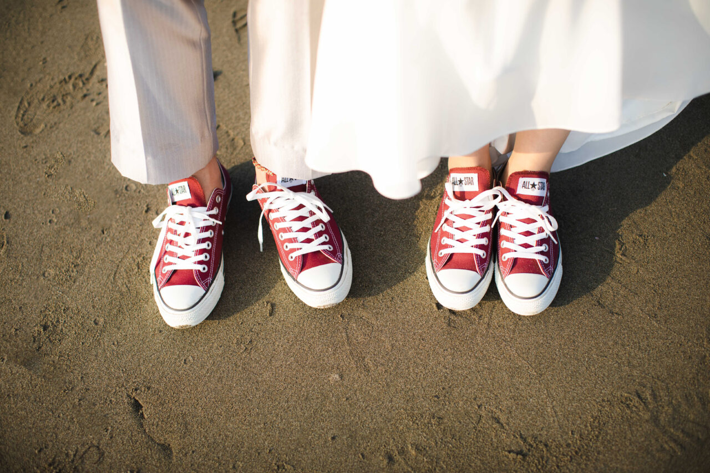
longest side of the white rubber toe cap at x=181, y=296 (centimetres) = 6.9
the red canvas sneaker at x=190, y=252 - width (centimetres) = 10.8
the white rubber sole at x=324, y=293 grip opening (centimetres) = 11.2
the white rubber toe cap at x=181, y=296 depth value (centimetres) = 75.8
